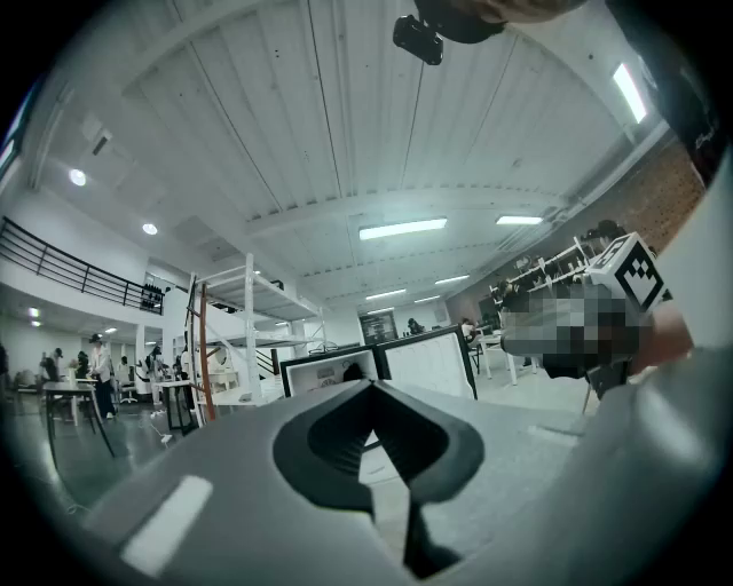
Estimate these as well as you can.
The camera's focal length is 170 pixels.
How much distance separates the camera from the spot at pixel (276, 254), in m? 2.64
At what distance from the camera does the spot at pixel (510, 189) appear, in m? 2.02
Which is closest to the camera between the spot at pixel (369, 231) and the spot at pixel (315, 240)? spot at pixel (369, 231)
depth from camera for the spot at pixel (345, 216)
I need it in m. 2.23
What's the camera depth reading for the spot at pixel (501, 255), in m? 4.13
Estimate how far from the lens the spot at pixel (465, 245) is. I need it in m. 3.72
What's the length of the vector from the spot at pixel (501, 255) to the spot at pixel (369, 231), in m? 4.32
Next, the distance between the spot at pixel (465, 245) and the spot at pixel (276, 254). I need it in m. 4.03
